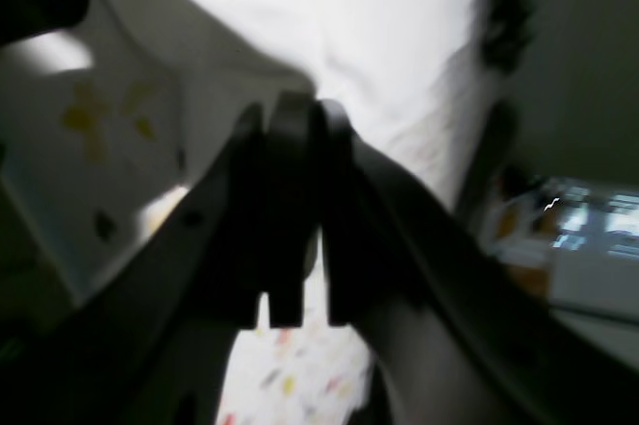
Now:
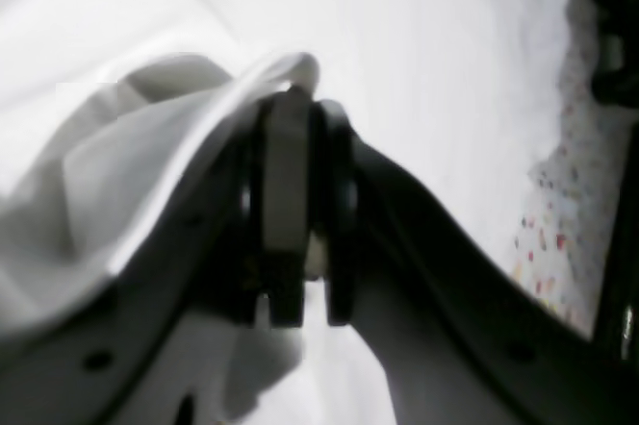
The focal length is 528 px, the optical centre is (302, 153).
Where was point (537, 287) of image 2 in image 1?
[428, 145]
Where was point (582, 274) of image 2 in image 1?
[450, 171]
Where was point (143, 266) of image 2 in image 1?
on the gripper
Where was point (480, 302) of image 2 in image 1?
on the gripper
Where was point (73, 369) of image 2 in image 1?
on the gripper
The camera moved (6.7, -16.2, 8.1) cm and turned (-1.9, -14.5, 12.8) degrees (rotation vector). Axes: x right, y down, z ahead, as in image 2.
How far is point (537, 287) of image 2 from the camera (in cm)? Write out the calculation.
Same point in image 1: (428, 145)
Lens distortion: small
Without the rotation = (428, 145) rotated by (1.9, 14.5, -12.8) degrees = (573, 79)
Disparity in y = 79 - 287 = -208 px
Pixels from centre = 79 - 153 = -74 px
Depth = (focal length * move down - pixels from centre * move ahead) / disparity = (528 * (-16.2) - (-74) * 8.1) / (-208) = (-8553.6 - (-599.4)) / (-208) = -7954.2 / (-208) = 38.2 cm
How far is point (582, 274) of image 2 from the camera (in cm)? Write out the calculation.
Same point in image 1: (450, 171)
Lens distortion: small
Without the rotation = (450, 171) rotated by (1.9, 14.5, -12.8) degrees = (606, 101)
Disparity in y = 101 - 274 = -173 px
Pixels from centre = 101 - 153 = -52 px
Depth = (focal length * move down - pixels from centre * move ahead) / disparity = (528 * (-16.2) - (-52) * 8.1) / (-173) = (-8553.6 - (-421.2)) / (-173) = -8132.4 / (-173) = 47.0 cm
